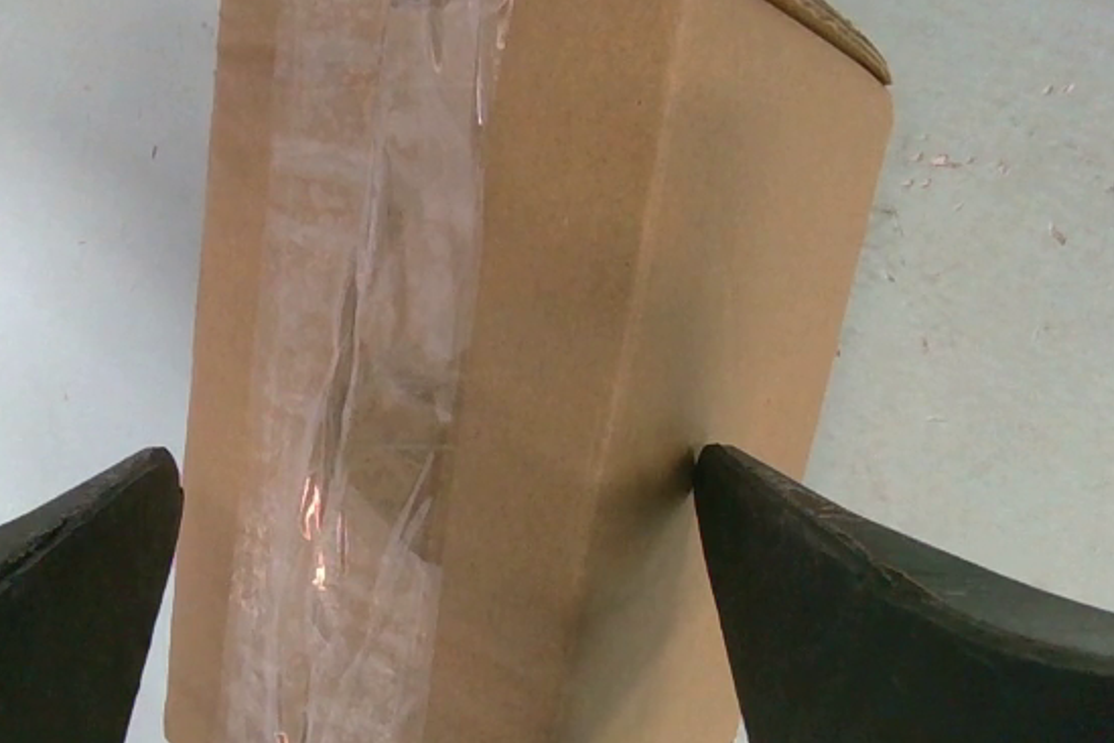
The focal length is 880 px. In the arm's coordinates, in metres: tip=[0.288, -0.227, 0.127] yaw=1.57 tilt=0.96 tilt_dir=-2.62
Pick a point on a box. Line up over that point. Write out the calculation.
Box: at (554, 118)
Going straight down, the gripper lands at: (436, 463)
Offset right in the image ≈ 0.029 m
Offset up in the image ≈ 0.053 m
Image right, in the arm's axes = (cos(yaw), sin(yaw)) = (cos(1.57), sin(1.57)) = (0.001, 1.000)
Image up, in the arm's axes = (-sin(yaw), cos(yaw)) = (-1.000, 0.001)
Move = offset right · image right + offset up · image up = 0.029 · (0.001, 1.000) + 0.053 · (-1.000, 0.001) = (-0.053, 0.029) m
Goal = tip + move = (0.288, -0.227) + (-0.053, 0.029) = (0.235, -0.198) m
Distance to move = √((-0.053)² + 0.029²) = 0.060 m
Lined up to begin with (within 0.02 m)? 0.060 ≥ 0.02, so no
